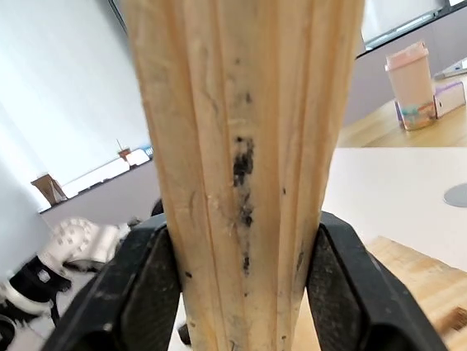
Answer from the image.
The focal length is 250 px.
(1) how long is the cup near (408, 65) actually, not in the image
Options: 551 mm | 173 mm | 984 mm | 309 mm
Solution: 173 mm
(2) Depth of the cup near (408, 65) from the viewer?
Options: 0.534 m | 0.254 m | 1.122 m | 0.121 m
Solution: 0.534 m
